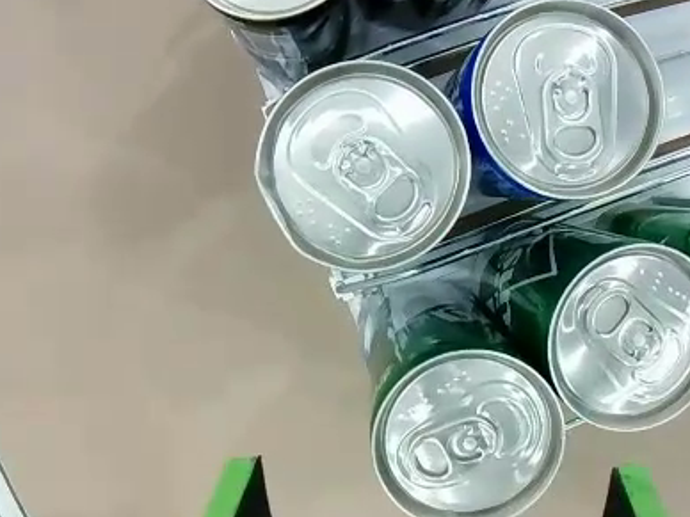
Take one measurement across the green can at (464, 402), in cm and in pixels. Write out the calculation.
Actual size ≈ 4.7 cm
Edge pixels: (373, 411), (554, 394)
Size in the image = √((554 − 373)² + (411 − 394)²) = 182 px
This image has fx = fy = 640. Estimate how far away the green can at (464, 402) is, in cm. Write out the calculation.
Distance from the camera = focal length × actual size / size in the image = 640 × 4.7 / 182 = 16.5 cm
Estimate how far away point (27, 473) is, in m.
0.299
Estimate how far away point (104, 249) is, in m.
0.284
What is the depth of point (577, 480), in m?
0.324
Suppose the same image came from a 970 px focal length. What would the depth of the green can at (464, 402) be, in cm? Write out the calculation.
Distance from the camera = focal length × actual size / size in the image = 970 × 4.7 / 182 = 25.0 cm
